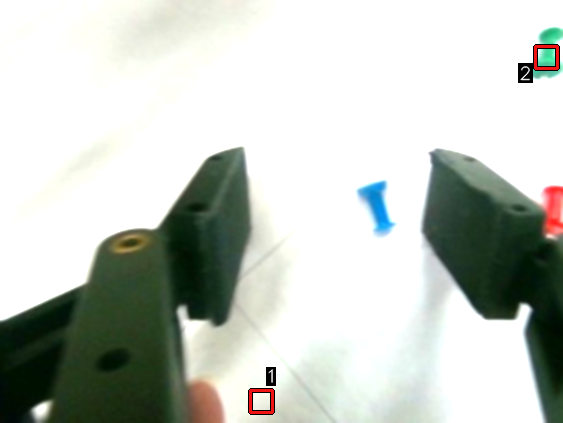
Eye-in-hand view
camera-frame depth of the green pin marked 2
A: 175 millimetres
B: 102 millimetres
B
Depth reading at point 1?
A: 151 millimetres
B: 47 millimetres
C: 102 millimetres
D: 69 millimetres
C
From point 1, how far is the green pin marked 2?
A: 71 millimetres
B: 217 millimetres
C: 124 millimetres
C
